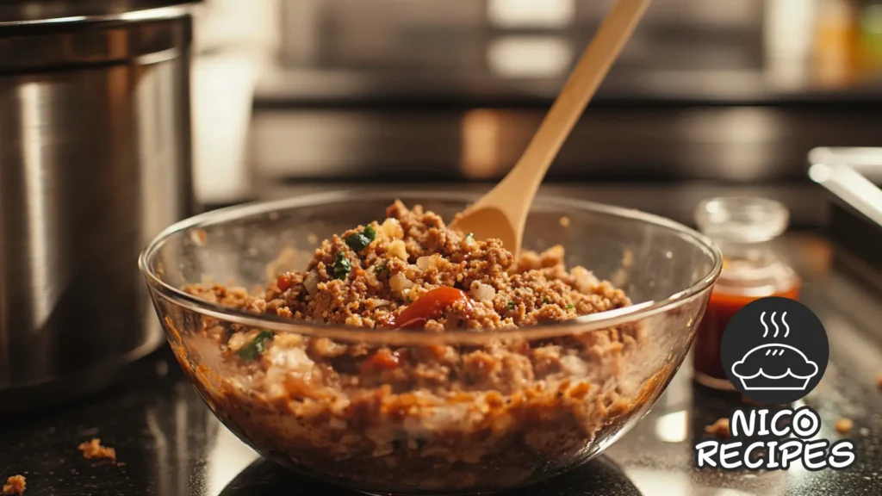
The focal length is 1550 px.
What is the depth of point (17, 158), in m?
0.740
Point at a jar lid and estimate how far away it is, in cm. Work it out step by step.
Location: (742, 219)
Endpoints: (695, 217), (788, 220)
Apparent size = √((788 - 695)² + (220 - 217)²) = 93 px
True size ≈ 5.1 cm
Distance = focal length × true size / apparent size = 1550 × 5.1 / 93 = 85.0 cm
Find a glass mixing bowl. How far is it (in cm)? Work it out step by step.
Location: (435, 416)
Endpoints: (170, 341), (686, 350)
Apparent size = √((686 - 170)² + (350 - 341)²) = 516 px
True size ≈ 22.2 cm
Distance = focal length × true size / apparent size = 1550 × 22.2 / 516 = 66.7 cm
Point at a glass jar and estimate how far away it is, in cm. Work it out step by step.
Location: (740, 271)
Endpoints: (710, 386), (758, 199)
Apparent size = √((758 - 710)² + (386 - 199)²) = 193 px
True size ≈ 10.5 cm
Distance = focal length × true size / apparent size = 1550 × 10.5 / 193 = 84.3 cm
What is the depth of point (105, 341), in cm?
78.9
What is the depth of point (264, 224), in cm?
84.5
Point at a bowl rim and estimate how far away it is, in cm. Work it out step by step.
Location: (425, 338)
Endpoints: (142, 272), (715, 281)
Apparent size = √((715 - 142)² + (281 - 272)²) = 573 px
True size ≈ 24.4 cm
Distance = focal length × true size / apparent size = 1550 × 24.4 / 573 = 66.0 cm
